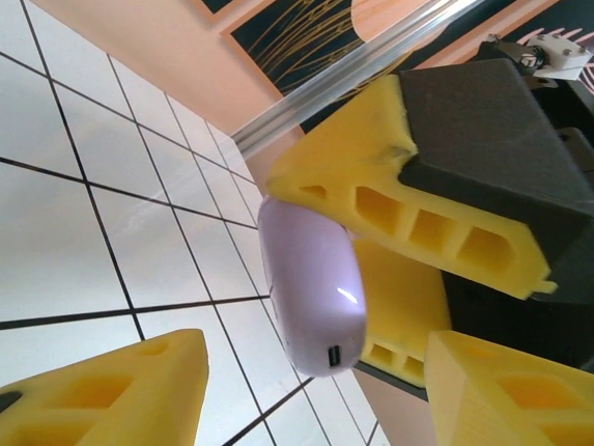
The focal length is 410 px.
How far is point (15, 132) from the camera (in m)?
0.26
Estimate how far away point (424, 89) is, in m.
0.09
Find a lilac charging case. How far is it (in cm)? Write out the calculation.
Pixel: (313, 274)
Opposite edges: (296, 205), (336, 372)
Size in the image = √((336 − 296)² + (372 − 205)²) = 172 px
Physical size ≈ 4.0 cm
Distance = focal length × physical size ÷ size in the image = 410 × 4.0 ÷ 172 = 9.5 cm
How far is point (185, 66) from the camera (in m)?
0.56
